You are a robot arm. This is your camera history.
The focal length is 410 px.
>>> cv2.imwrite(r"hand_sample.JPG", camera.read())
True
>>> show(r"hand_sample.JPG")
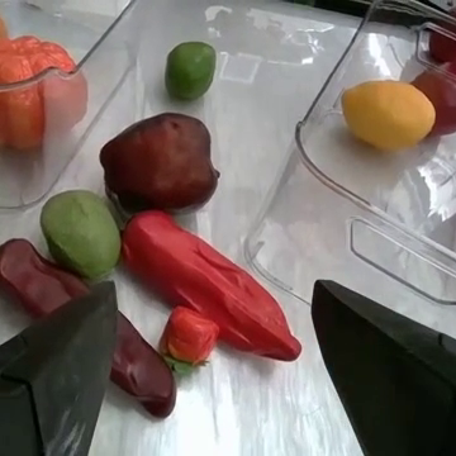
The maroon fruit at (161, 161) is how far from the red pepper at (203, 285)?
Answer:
approx. 7.8 cm
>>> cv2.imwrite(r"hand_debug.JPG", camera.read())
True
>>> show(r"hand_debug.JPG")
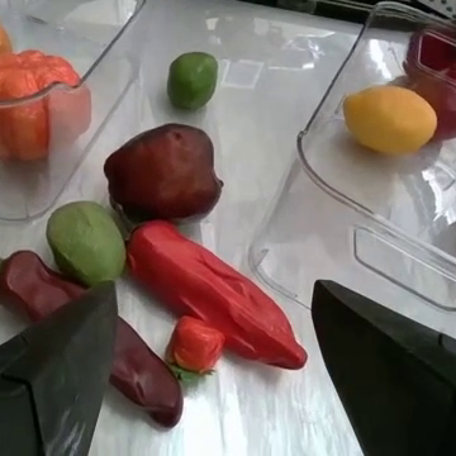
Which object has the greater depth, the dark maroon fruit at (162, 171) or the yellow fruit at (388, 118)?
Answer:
the yellow fruit
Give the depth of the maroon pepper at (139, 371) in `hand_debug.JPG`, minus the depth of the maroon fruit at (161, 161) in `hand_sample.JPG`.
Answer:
-4.0 cm
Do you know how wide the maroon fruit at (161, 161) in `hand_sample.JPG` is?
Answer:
approx. 6.9 cm
